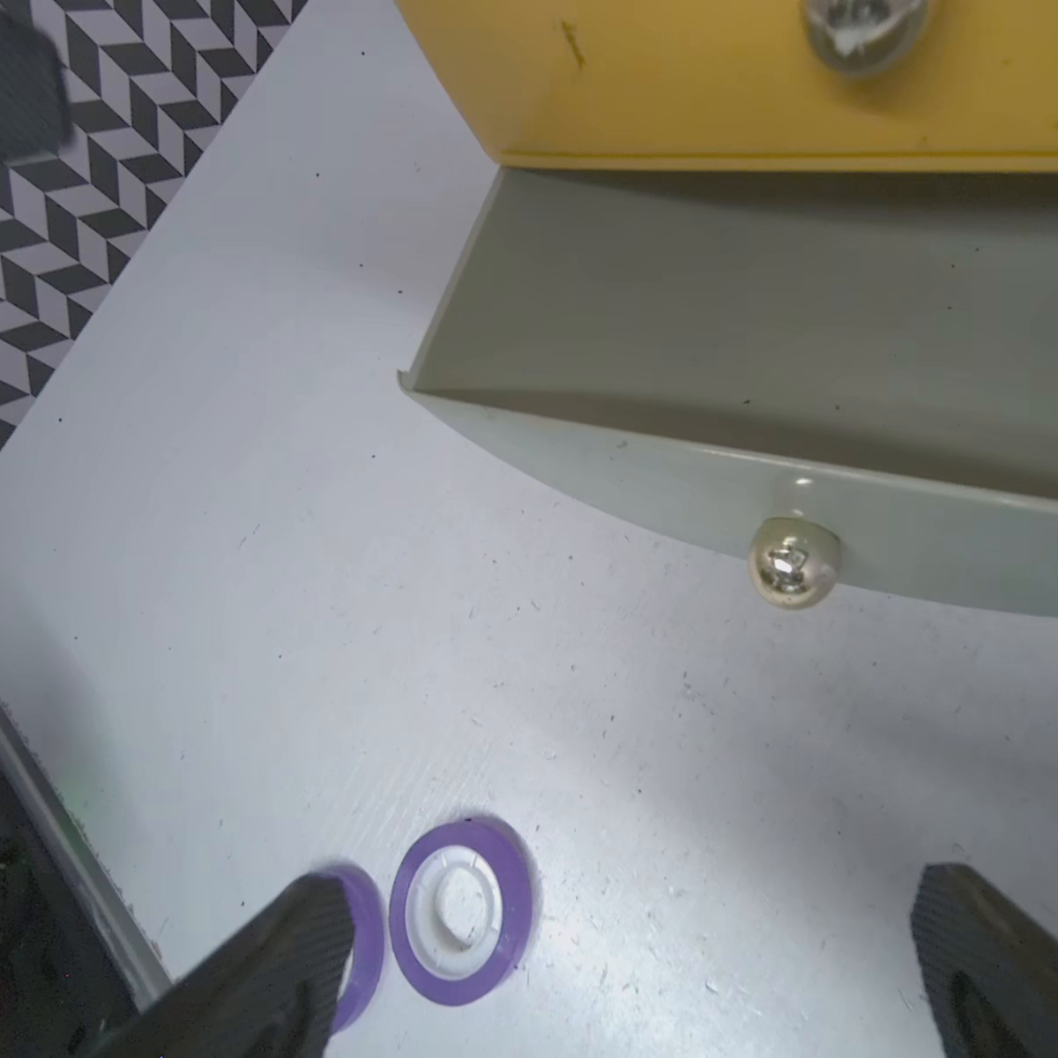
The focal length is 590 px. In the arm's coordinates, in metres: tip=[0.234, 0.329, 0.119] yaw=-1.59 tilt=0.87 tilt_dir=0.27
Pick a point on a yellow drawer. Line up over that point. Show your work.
Yellow drawer: at (611, 82)
Spot straight below the gripper: (700, 838)
Gap right in the picture ≈ 0.006 m (measured in the arm's xy plane; from this camera angle, the point appears left of the landing spot)
Gap up in the picture ≈ 0.153 m
Picture right, in the arm's axes = (cos(yaw), sin(yaw)) = (cos(-1.59), sin(-1.59)) = (-0.019, -1.000)
Picture up, in the arm's axes = (-sin(yaw), cos(yaw)) = (1.000, -0.019)
Move = gap right × picture right + gap up × picture up = 0.006 × (-0.019, -1.000) + 0.153 × (1.000, -0.019) = (0.153, -0.009) m
Target = tip + move = (0.234, 0.329) + (0.153, -0.009) = (0.387, 0.320) m
Distance to move = √(0.153² + (-0.009)²) = 0.153 m
Already lined up (within 0.02 m)? 0.153 ≥ 0.02, so no
